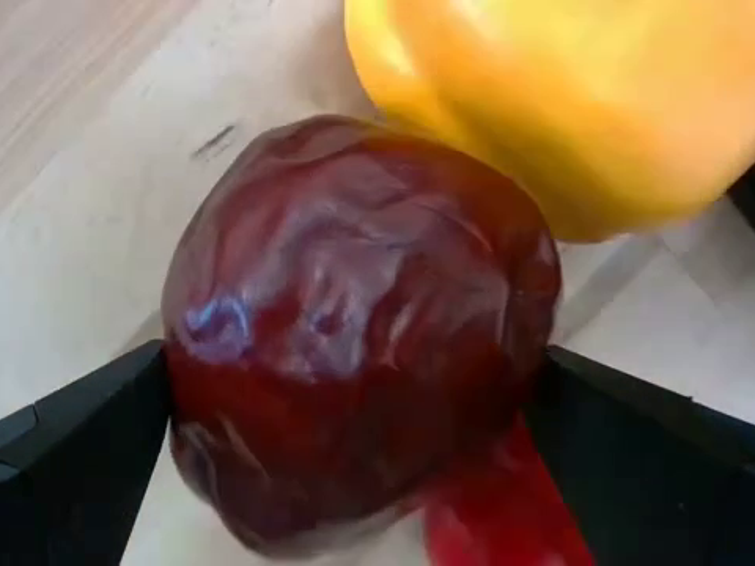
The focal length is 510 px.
[request] How much should the claw move across and up or down to aim at the yellow pepper seen at (581, 95), in m?
[reply] right by 0.036 m; up by 0.055 m
[request] What's the fingertip-to-target distance if the target is the apple seen at (357, 321), in m?
[reply] 0.033 m
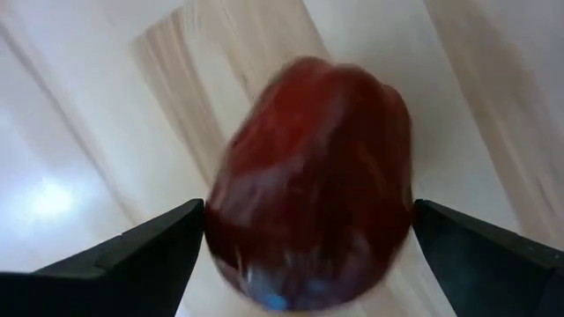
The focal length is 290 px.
[request] How much should the claw move across and up or down to aim at the dark red apple seen at (307, 176), in m?
[reply] left by 0.003 m; up by 0.024 m
